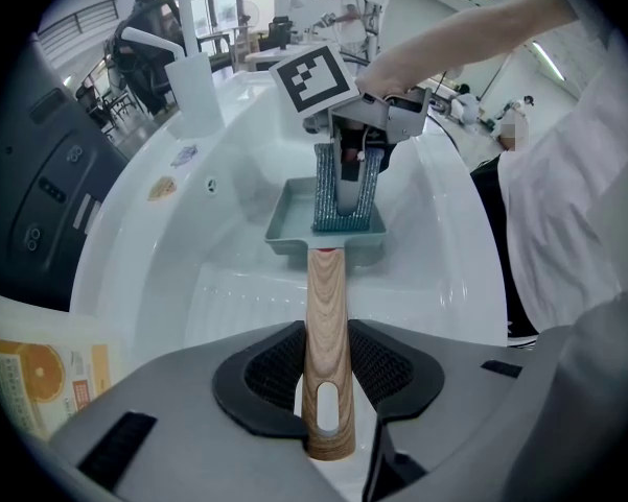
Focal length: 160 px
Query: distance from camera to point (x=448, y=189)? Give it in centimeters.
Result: 14.7 cm
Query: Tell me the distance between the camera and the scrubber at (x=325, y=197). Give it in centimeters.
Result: 18.8 cm
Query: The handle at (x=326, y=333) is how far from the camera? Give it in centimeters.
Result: 9.8 cm
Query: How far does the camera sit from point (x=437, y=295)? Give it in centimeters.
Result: 13.3 cm
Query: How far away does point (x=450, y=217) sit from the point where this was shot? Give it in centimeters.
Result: 13.9 cm
